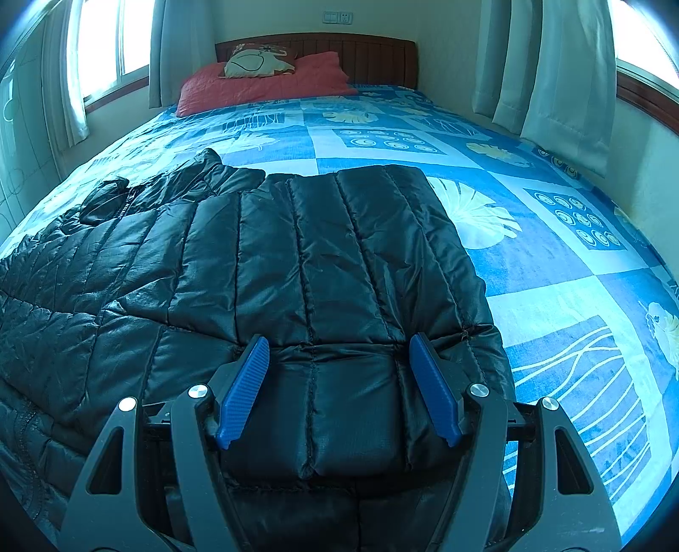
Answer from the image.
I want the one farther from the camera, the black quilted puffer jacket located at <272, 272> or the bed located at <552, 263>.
the bed
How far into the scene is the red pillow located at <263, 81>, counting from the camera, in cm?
roughly 86.5 centimeters
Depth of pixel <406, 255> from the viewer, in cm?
roughly 13.9 centimeters
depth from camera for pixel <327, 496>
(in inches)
roughly 3.0 inches
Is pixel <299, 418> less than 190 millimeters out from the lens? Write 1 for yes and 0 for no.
1
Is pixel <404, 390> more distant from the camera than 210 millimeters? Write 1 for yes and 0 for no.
0
